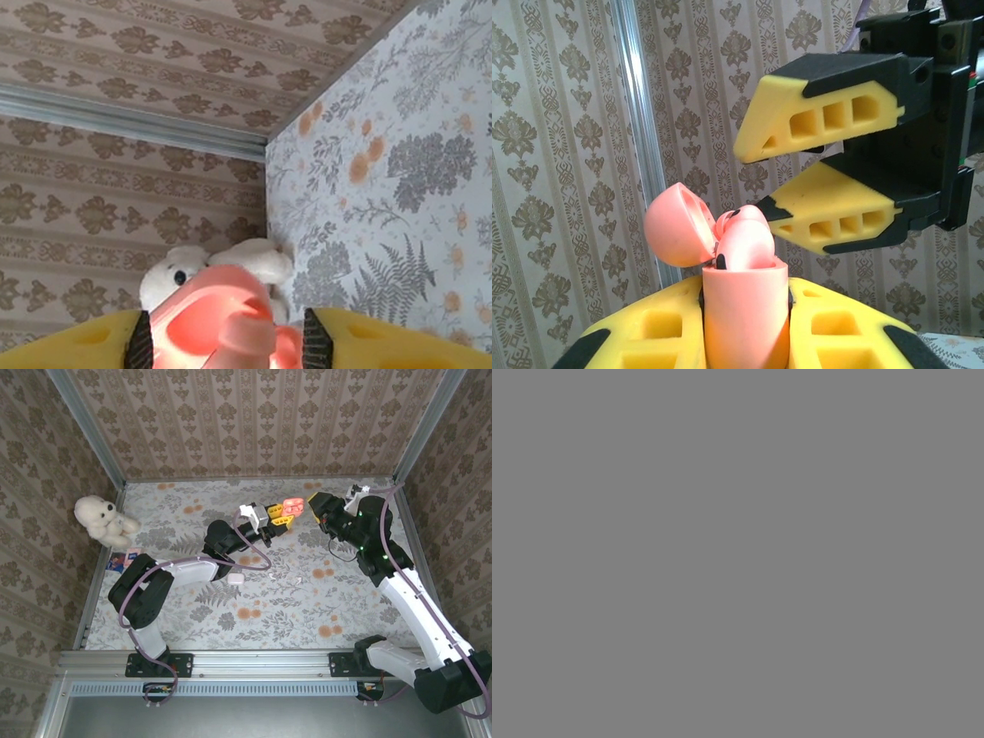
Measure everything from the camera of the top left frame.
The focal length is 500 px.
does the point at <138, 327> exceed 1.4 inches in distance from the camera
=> yep
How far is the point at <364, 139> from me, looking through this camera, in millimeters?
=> Around 660 millimeters.
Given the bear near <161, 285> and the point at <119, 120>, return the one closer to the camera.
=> Going with the bear near <161, 285>.
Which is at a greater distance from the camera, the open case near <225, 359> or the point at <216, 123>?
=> Probably the point at <216, 123>.
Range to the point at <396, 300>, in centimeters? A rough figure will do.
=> Close to 56 centimeters.
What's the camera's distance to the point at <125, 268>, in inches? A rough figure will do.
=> Roughly 33 inches from the viewpoint.
